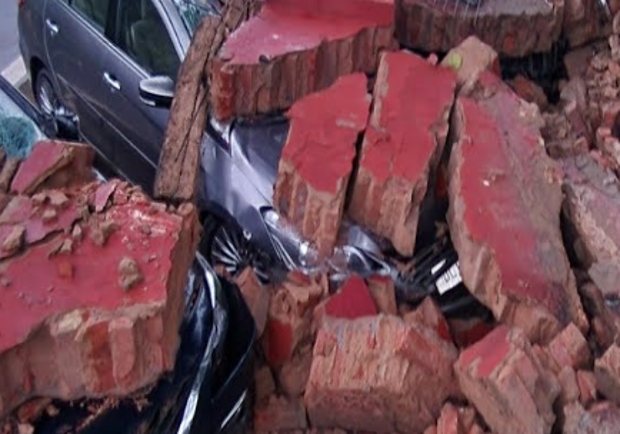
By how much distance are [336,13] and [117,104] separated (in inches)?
56.9

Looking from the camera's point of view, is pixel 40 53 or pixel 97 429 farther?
pixel 40 53

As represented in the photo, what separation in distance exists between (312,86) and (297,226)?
783mm

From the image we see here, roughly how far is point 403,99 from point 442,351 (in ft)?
4.05

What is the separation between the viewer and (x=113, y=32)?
4.85 meters

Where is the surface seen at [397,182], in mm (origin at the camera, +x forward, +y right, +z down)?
(3574, 376, -156)

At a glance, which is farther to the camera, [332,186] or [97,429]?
[332,186]

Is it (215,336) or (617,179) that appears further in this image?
(617,179)

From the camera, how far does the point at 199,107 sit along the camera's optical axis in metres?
4.04

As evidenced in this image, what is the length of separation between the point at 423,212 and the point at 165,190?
129cm

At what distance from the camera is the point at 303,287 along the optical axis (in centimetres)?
349

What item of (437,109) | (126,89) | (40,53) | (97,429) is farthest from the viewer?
(40,53)

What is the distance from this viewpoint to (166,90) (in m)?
4.06

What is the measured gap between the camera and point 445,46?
4.57m

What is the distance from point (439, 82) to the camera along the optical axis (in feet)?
12.9

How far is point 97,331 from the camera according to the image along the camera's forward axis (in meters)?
2.61

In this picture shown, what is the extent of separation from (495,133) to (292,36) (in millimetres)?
1095

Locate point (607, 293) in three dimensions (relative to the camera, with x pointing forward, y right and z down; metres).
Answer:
(3.40, 1.19, 0.30)

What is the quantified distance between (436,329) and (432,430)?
435 millimetres

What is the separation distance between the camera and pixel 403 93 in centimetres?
384

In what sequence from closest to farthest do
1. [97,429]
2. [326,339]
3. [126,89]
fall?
1. [97,429]
2. [326,339]
3. [126,89]

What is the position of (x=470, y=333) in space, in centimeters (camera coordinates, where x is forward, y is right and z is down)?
(365, 69, 49)

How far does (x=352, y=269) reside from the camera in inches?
144
